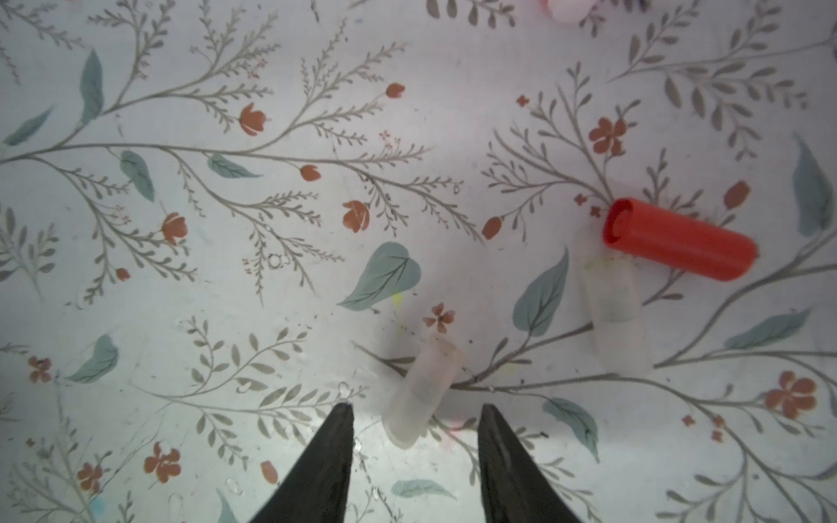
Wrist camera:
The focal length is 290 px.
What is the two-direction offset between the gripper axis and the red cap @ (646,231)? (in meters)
0.075 meters to the right, then 0.052 meters up
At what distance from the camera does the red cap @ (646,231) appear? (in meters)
0.093 meters
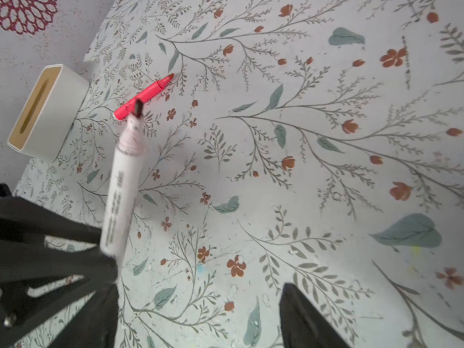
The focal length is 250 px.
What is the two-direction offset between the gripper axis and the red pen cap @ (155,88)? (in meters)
0.059 meters to the left, then 0.007 meters up
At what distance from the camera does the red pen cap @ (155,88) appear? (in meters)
0.359 meters
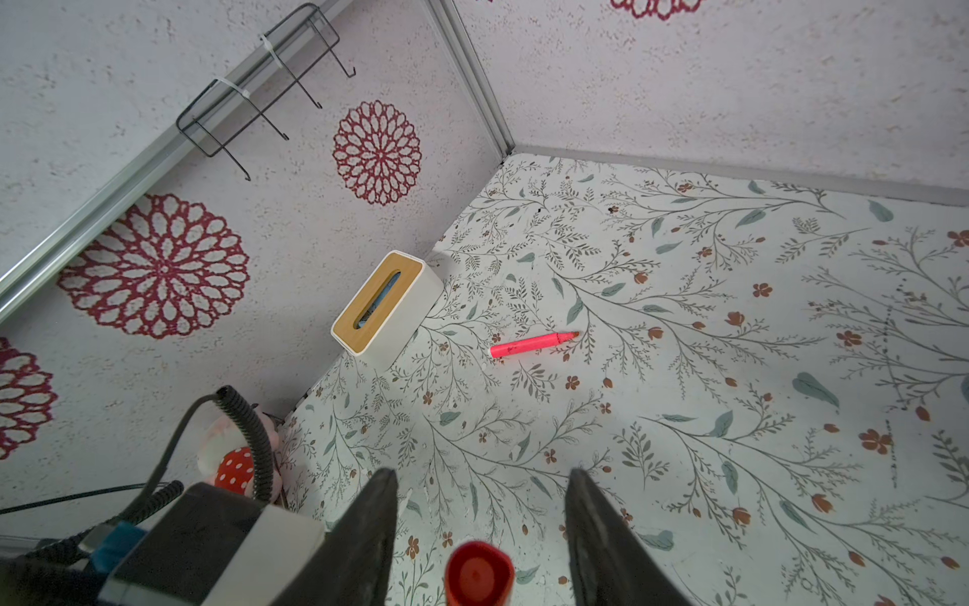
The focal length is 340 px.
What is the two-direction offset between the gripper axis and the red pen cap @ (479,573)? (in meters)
0.000 meters to the right, then 0.010 meters down
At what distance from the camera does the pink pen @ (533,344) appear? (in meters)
0.434 meters
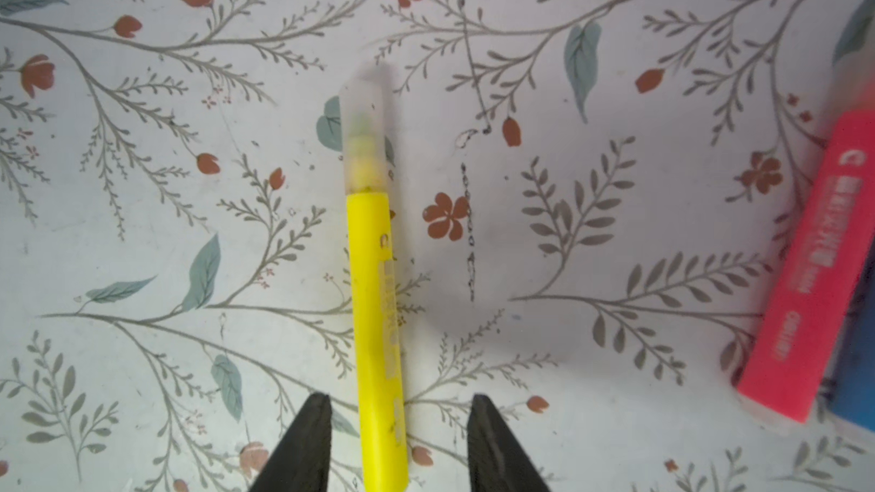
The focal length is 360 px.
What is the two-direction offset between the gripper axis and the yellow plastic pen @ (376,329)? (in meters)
0.006 meters to the left, then 0.001 meters up
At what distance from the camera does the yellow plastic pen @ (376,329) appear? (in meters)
0.119 meters
